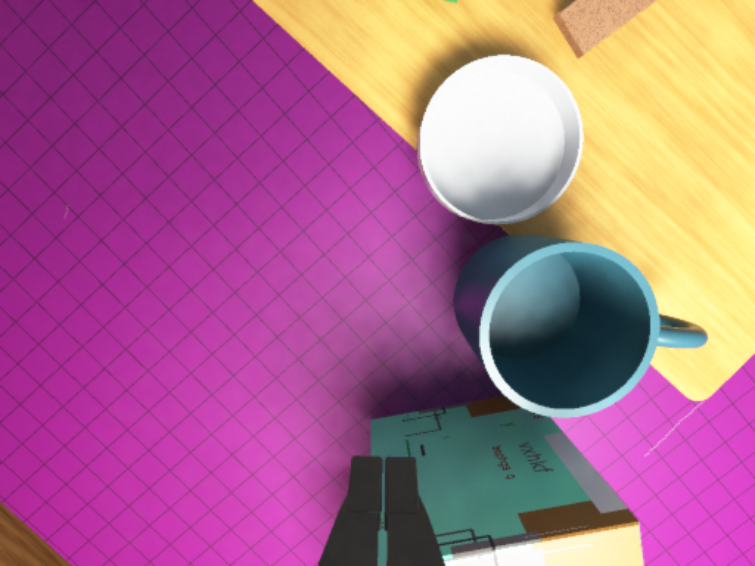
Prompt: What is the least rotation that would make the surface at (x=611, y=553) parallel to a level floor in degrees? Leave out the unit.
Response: 0

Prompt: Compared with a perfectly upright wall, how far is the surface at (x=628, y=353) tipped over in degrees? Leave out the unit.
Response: 0

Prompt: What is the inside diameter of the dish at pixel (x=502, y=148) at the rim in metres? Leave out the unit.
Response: 0.08

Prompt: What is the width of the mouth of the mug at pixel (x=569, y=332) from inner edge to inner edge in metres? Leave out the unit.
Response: 0.07

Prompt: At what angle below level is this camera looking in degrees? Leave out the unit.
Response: 81

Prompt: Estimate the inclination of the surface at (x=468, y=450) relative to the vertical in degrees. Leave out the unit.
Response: 0

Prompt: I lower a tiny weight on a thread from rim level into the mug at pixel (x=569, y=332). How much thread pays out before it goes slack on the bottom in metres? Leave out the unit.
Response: 0.07

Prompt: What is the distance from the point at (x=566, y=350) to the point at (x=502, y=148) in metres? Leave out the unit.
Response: 0.12

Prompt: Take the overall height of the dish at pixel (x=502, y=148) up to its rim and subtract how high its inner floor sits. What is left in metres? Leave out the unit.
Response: 0.02

